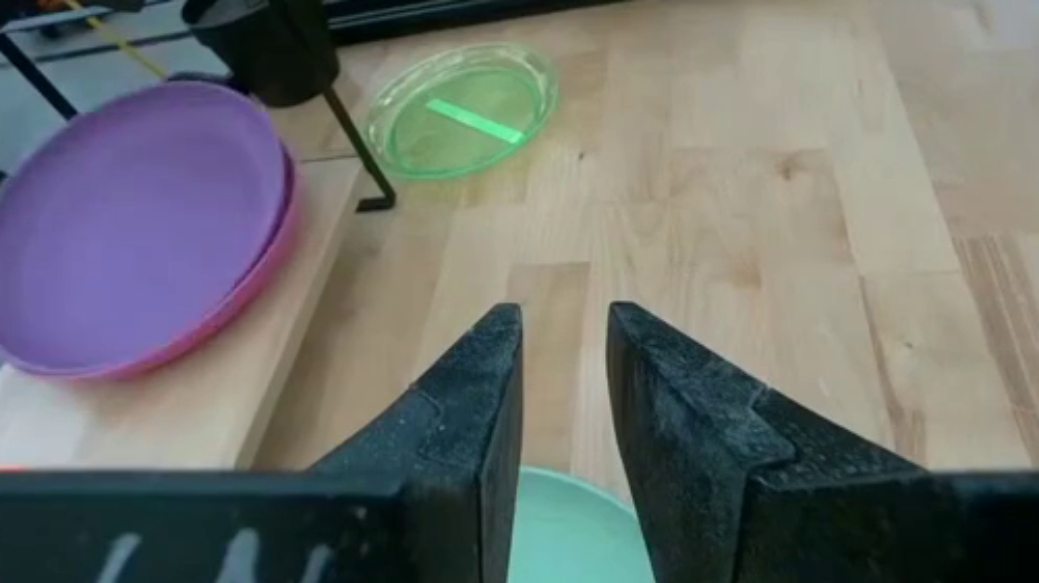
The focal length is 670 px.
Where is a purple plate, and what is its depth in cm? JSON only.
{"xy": [123, 237], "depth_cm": 41.6}
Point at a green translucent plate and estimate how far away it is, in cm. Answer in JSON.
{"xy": [465, 106], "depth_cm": 52.8}
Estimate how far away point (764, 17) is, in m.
0.508
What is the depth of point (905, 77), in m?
0.425
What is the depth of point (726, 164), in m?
0.415
